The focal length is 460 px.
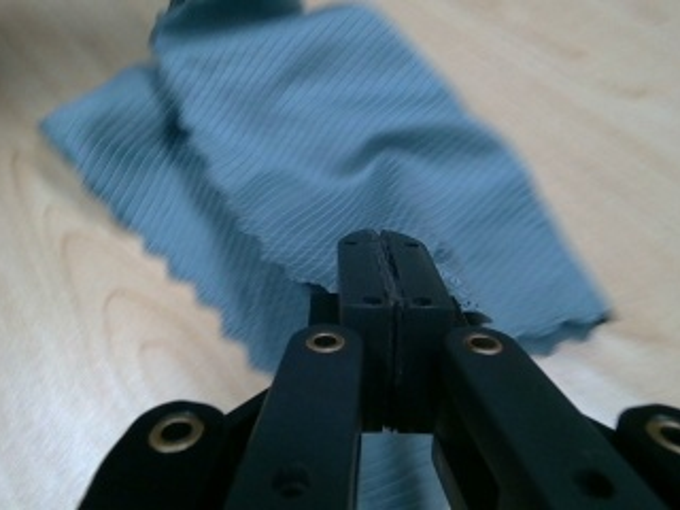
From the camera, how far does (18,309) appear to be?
0.469ft

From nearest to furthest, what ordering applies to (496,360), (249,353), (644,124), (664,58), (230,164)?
(496,360), (249,353), (230,164), (644,124), (664,58)

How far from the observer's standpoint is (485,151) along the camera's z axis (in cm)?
16.6

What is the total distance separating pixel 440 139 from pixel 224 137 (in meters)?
0.077

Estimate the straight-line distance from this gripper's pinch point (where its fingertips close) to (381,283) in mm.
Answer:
26

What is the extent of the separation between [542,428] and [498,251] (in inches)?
4.07

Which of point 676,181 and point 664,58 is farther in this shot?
point 664,58

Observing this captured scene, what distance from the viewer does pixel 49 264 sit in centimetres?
15.1

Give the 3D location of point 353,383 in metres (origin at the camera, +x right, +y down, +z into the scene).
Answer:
(0.002, 0.018, 0.064)

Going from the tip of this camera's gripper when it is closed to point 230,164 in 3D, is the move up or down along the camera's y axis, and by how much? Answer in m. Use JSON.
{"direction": "up", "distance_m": 0.038}

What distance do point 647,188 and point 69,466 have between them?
0.710ft

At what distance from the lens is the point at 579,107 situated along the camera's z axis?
199 mm

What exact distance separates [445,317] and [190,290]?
96 mm

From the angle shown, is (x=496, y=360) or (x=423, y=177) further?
(x=423, y=177)

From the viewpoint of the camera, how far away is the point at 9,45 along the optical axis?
0.201 m

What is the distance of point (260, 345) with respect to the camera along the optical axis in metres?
0.133

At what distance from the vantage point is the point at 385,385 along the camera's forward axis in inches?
3.19

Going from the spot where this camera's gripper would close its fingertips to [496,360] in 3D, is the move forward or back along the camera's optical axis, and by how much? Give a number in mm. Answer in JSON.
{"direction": "back", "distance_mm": 45}

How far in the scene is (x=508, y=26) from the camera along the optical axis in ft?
0.734

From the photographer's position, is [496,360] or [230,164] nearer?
[496,360]

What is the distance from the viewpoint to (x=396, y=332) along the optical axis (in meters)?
0.080

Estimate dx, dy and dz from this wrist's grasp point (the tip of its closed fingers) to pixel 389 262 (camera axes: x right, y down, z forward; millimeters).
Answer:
(2, -5, -17)

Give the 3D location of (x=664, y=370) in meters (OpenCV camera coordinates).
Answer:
(0.101, 0.036, 0.143)

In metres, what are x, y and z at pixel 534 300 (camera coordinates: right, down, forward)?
(0.059, 0.014, 0.141)

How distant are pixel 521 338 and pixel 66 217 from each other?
0.155 m

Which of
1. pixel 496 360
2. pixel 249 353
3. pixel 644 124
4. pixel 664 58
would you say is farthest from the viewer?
pixel 664 58

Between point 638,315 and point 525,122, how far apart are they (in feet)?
0.291
